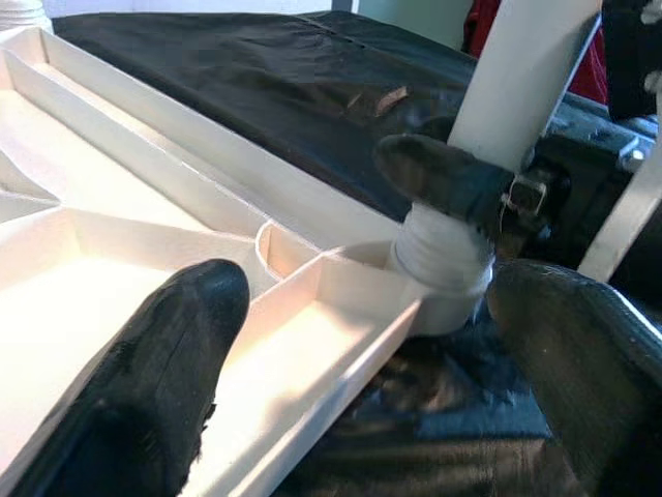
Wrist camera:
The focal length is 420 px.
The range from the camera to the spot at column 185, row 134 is 28.4 cm.
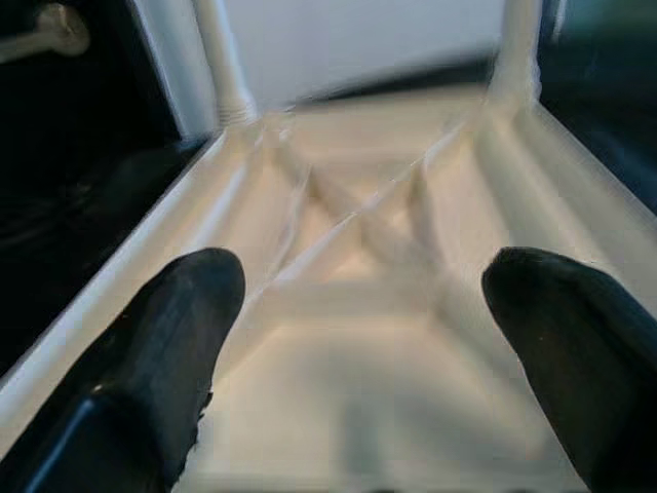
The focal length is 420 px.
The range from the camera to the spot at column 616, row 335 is 6.3 cm.
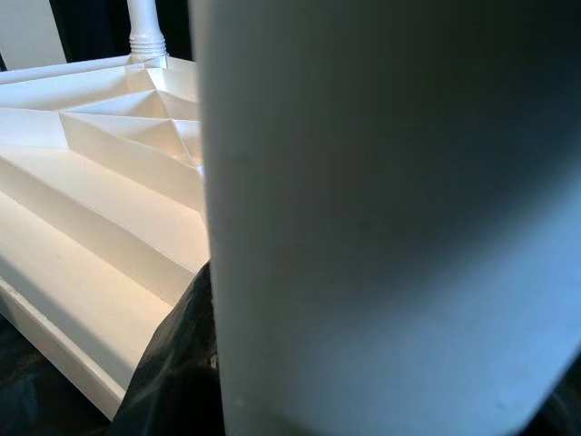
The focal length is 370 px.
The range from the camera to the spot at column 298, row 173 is 5.1 cm.
